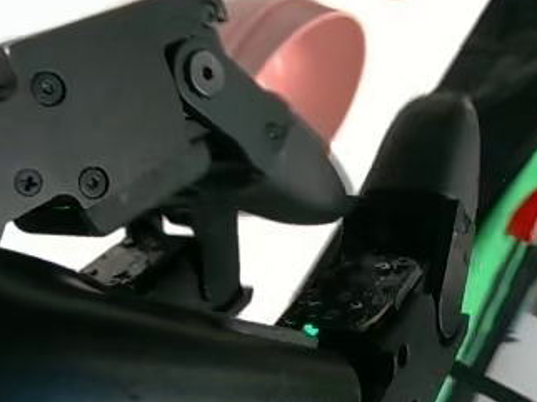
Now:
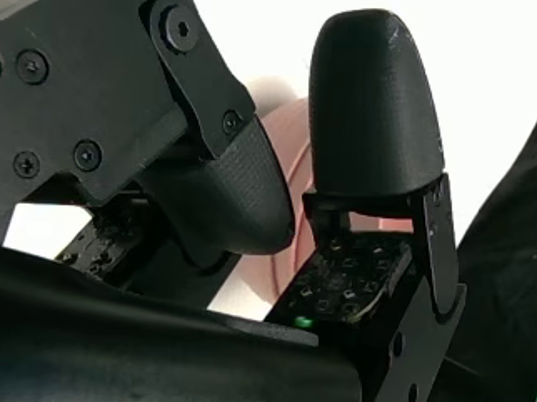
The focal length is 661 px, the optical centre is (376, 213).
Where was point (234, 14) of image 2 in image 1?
out of view
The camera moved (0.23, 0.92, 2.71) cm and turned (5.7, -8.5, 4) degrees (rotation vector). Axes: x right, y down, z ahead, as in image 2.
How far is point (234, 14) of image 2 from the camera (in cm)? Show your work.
In image 1: out of view, so can't triangulate
Estimated depth ≈ 30.3 cm
